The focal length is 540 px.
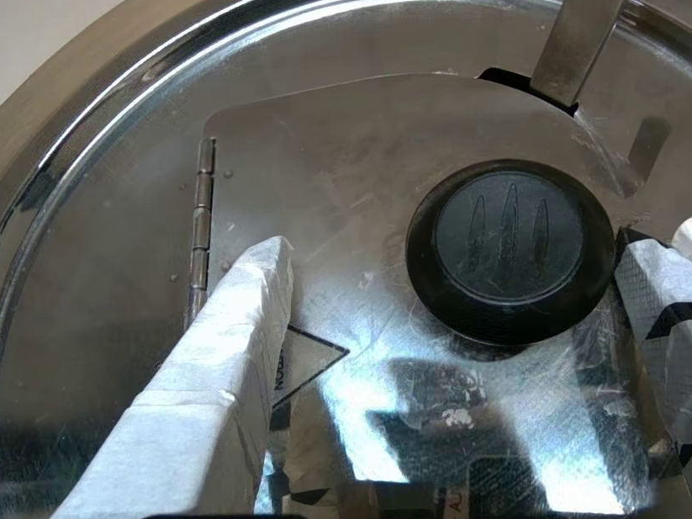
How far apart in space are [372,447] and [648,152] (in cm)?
7.4

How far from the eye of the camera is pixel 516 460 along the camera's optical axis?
3.23 inches

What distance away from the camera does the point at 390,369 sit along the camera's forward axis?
0.093 m

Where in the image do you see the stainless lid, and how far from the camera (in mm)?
(374, 246), 103 mm

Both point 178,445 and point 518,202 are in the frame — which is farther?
point 518,202

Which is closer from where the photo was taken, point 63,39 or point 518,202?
point 518,202

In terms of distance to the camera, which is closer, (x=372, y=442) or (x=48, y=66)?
(x=372, y=442)

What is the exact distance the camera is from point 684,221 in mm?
91

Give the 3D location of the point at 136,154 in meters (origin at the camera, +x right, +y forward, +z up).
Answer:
(-0.046, 0.127, 0.023)

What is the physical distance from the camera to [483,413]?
0.086 meters

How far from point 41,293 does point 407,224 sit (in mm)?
75

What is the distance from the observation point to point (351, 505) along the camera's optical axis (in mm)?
86

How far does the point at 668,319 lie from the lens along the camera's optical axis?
6.8cm

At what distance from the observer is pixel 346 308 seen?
10.0 cm

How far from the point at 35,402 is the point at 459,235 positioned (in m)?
0.086

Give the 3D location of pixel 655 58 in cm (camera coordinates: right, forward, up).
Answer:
(7.1, 11.7, 4.6)

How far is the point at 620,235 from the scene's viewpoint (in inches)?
3.59

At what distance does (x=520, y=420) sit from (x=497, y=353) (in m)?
0.012
